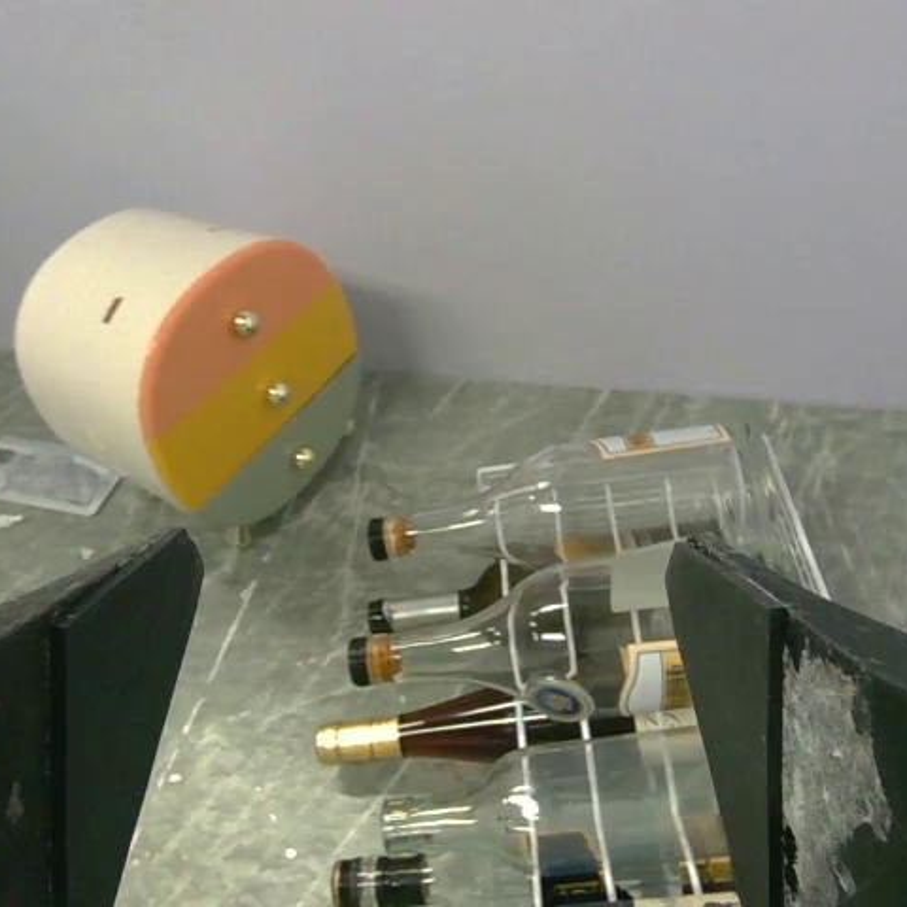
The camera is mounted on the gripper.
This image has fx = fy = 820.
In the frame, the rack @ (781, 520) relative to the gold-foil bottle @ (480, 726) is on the right.
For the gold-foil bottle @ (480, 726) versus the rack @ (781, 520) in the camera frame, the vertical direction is down.
